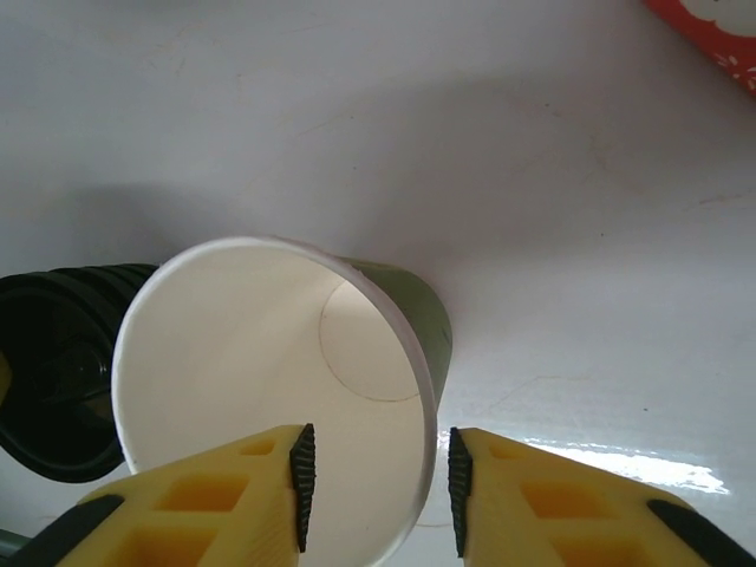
Question: For the hand to aim right at the red bag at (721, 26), up or down according to its camera?
Answer: Up.

Question: How much more forward travel do the fingers need to be level with the cup at (251, 336)?
Answer: Roughly 7.5 centimeters.

Question: Operator check: the red bag left or right of TCP?
Answer: Right.

Question: how far left-right is the cup at (251, 336) relative to the hand
Answer: Left: 4.8 centimeters.

